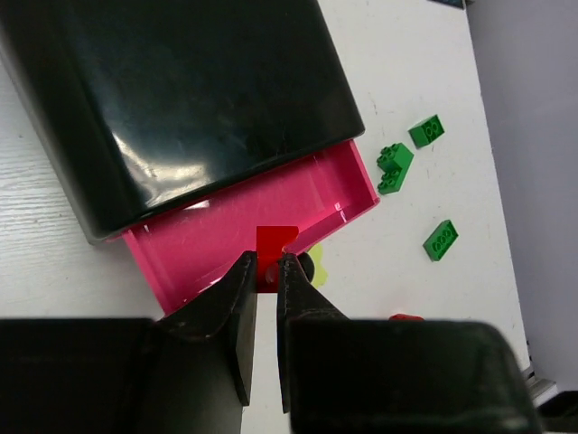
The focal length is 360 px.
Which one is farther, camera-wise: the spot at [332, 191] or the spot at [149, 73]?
The spot at [332, 191], by depth.
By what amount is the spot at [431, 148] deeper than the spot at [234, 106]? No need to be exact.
Around 36 centimeters, I think.
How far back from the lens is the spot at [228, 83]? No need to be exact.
Maybe 19 centimeters.
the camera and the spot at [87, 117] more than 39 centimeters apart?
No
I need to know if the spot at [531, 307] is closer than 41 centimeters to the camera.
No
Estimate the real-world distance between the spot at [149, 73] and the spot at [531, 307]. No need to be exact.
About 78 centimeters, straight-line.
